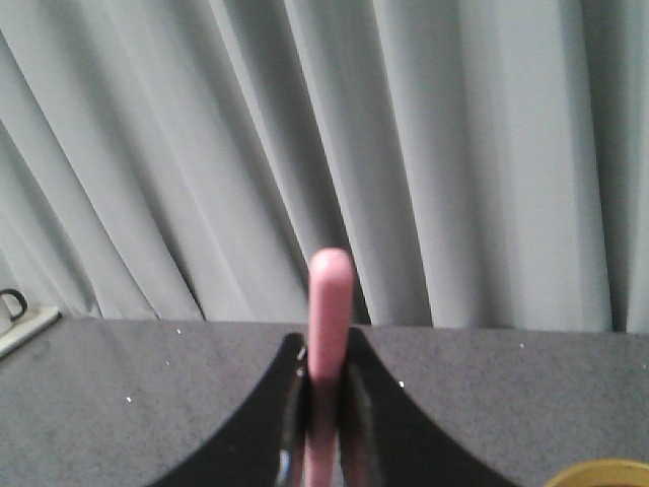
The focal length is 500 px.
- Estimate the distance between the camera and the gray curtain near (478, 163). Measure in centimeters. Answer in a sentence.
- The gray curtain near (478, 163) has a depth from the camera of 53.3 cm.
